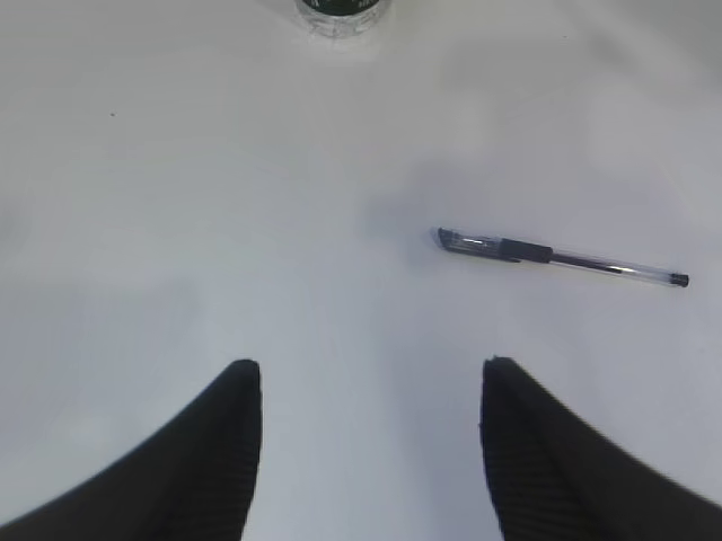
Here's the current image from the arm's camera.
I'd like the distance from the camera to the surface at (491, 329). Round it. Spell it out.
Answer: Thirteen inches
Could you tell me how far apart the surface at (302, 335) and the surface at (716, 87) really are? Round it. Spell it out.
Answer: Twelve inches
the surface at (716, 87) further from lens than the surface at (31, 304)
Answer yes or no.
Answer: Yes
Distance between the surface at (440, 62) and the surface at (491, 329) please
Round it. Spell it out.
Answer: Seven inches
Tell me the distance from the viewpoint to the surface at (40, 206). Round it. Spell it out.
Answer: Thirteen inches
